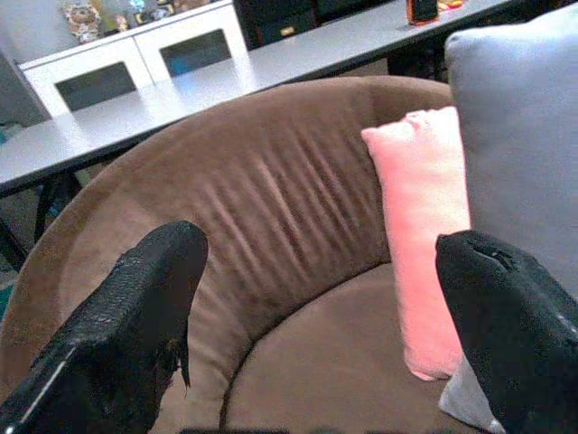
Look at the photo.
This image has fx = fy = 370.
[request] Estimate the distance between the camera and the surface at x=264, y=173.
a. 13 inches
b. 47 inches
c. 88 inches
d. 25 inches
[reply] d.
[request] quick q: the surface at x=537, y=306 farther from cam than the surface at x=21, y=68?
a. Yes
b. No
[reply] b.
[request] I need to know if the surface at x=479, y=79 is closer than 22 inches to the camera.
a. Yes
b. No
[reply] a.
